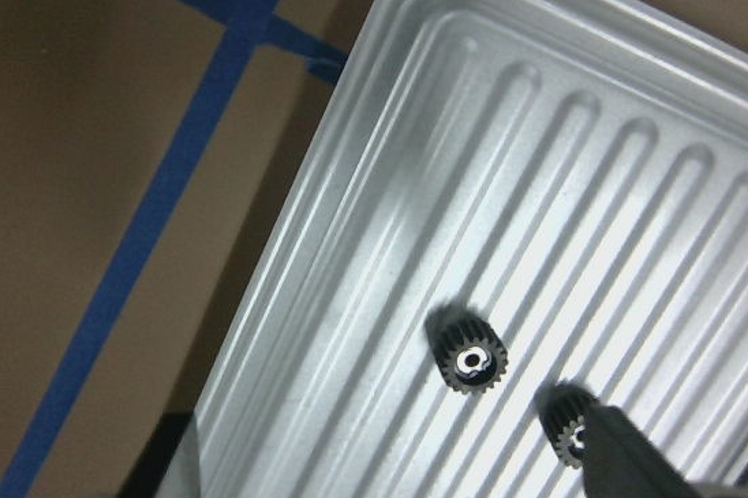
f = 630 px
Would rotating the camera to the left push the ribbed metal tray seen at (542, 154) further from the centre of view?

yes

Of the two upright gridlines in a rule-of-thirds overlay, which one, right or left, is closer to the ribbed metal tray seen at (542, 154)?

right

